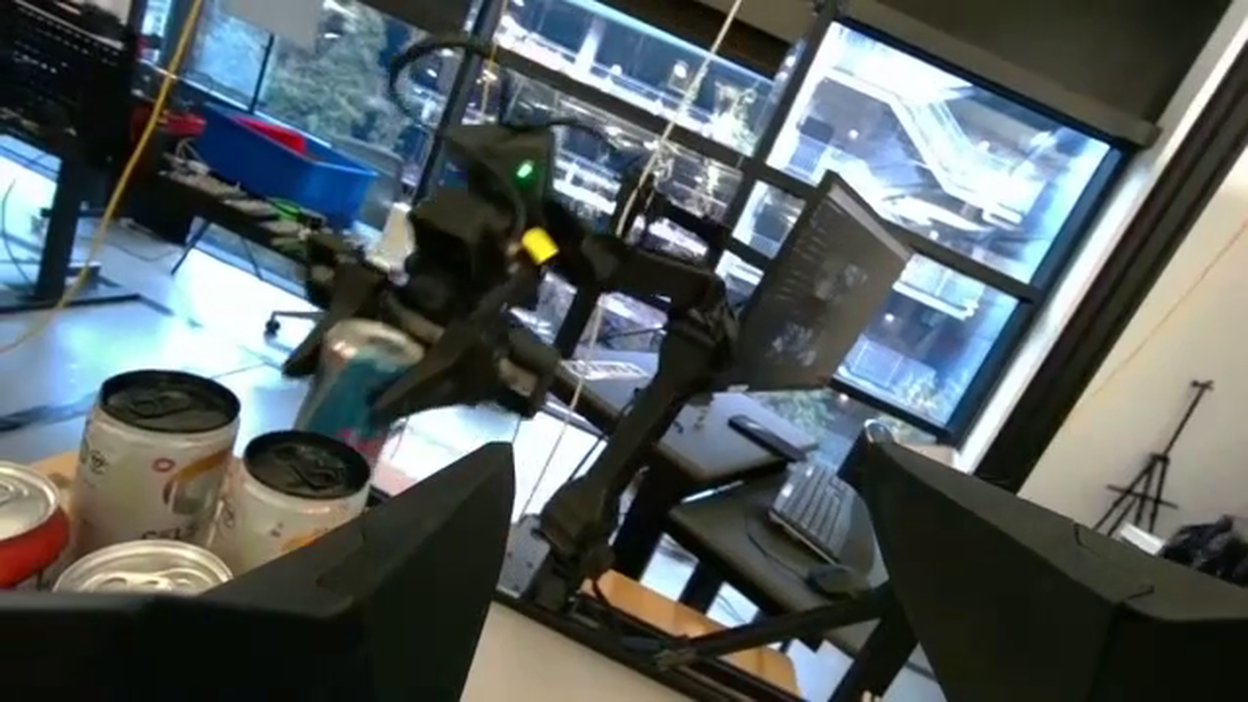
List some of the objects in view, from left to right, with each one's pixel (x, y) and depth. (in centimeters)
red can: [34, 527], 24.0 cm
black desk: [53, 272], 266.7 cm
silver can: [139, 566], 23.8 cm
white can: [155, 457], 26.8 cm
black desk: [180, 190], 206.4 cm
white can: [287, 490], 27.0 cm
blue plastic bin: [322, 180], 234.0 cm
black desk: [732, 535], 104.4 cm
computer keyboard: [816, 504], 125.3 cm
black computer mouse: [833, 580], 100.0 cm
black computer monitor: [837, 266], 112.5 cm
black tripod: [1141, 502], 319.9 cm

